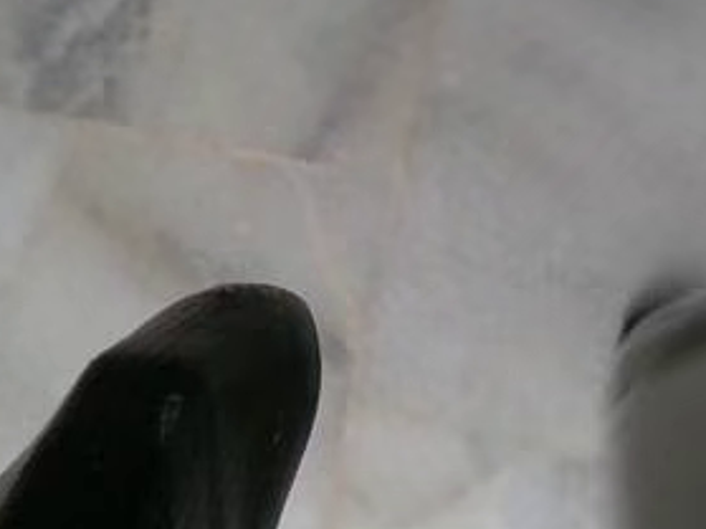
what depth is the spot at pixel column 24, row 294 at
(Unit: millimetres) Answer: 766 millimetres
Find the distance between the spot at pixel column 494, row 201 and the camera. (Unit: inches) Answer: 25.9 inches
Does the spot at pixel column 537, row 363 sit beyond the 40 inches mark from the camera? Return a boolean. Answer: False
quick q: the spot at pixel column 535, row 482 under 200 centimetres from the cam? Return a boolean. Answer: True
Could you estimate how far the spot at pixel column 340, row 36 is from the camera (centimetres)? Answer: 68.9 centimetres
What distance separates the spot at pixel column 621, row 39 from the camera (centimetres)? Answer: 63.0 centimetres
